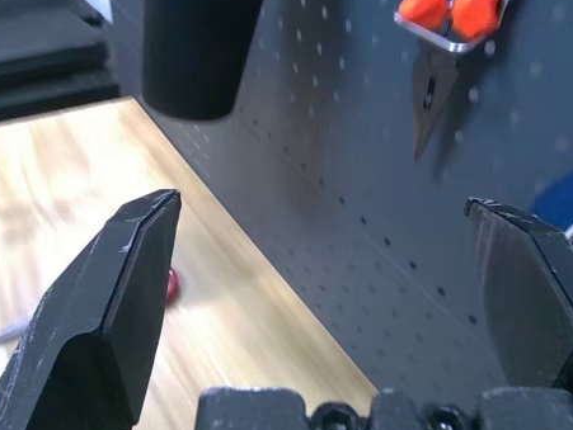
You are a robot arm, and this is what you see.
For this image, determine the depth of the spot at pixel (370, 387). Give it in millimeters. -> 406
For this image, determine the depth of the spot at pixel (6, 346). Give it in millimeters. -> 405
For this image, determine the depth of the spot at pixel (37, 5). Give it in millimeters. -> 1103
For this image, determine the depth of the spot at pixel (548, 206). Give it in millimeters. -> 225
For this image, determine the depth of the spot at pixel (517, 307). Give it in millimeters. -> 98
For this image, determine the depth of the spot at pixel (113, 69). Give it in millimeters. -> 1006
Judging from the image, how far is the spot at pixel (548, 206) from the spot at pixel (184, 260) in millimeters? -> 349
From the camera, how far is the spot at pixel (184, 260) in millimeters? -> 494
